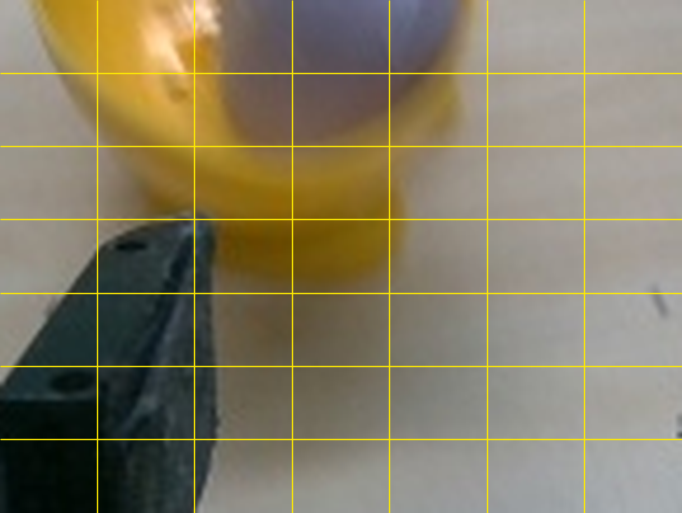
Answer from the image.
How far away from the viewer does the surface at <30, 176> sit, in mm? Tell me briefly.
Approximately 208 mm.

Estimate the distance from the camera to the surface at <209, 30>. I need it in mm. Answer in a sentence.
I'd say 200 mm.

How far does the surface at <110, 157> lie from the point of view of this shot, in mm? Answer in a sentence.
It's 212 mm away.

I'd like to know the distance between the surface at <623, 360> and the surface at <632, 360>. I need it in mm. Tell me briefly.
~2 mm

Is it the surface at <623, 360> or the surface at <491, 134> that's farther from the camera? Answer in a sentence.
The farther one is the surface at <491, 134>.

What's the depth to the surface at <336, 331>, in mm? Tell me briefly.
Around 188 mm.

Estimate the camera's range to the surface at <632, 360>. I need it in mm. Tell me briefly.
Roughly 187 mm from the viewpoint.

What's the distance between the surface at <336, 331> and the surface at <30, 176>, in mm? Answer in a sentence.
My estimate is 72 mm.

